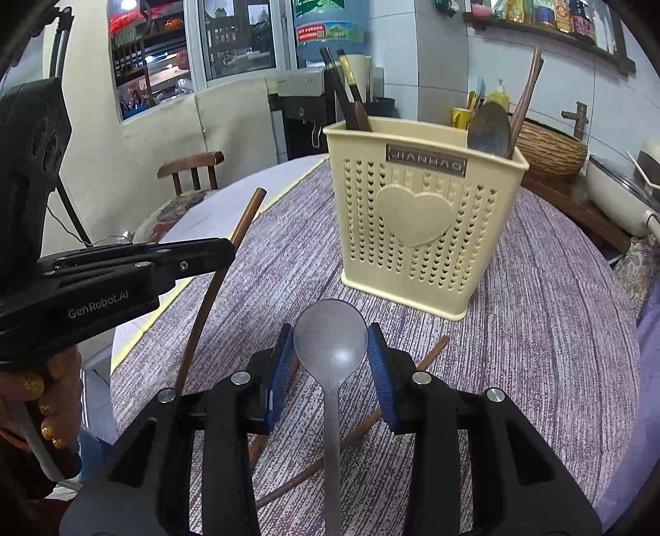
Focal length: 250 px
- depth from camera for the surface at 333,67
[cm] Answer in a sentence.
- The range from the camera to the surface at 333,67 is 16.3 cm.
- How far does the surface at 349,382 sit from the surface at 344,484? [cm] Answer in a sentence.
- The distance separating the surface at 344,484 and the surface at 349,382 is roughly 8.2 cm.
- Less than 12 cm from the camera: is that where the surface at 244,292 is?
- No
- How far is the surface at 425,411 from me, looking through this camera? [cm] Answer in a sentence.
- The image puts the surface at 425,411 at a depth of 6.2 cm.
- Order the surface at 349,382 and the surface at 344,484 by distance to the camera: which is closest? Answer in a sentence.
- Of the surface at 349,382 and the surface at 344,484, the one in front from the camera's view is the surface at 344,484.
